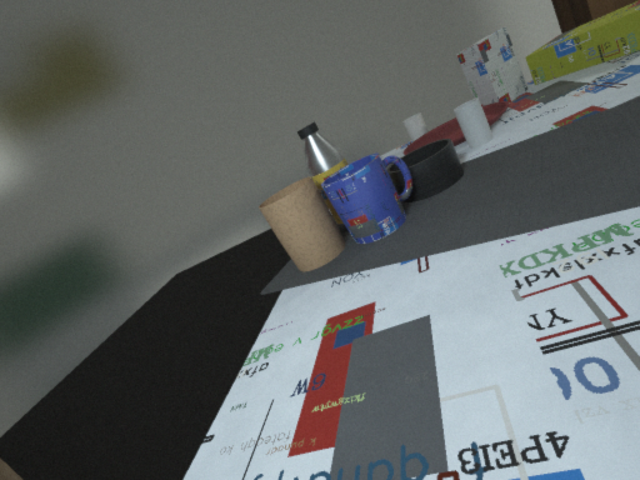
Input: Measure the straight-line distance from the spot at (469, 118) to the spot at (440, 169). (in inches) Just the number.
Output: 6.1
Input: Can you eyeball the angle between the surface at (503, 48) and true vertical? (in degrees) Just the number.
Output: 0
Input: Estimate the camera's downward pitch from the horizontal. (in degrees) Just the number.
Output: 16
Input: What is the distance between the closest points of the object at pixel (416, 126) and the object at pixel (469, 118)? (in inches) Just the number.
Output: 9.1
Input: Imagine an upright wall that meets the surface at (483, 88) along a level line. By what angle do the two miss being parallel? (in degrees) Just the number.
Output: 0
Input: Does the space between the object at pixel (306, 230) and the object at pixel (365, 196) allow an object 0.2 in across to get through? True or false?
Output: true
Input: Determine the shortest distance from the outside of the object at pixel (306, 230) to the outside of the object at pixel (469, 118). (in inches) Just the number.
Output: 10.9
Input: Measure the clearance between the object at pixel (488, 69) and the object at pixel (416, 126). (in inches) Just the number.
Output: 4.5
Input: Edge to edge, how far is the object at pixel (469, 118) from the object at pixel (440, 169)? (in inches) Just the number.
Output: 3.0
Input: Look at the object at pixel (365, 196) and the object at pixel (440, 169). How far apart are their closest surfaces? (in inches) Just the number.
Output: 0.3
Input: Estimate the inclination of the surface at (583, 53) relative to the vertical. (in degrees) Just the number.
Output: 0
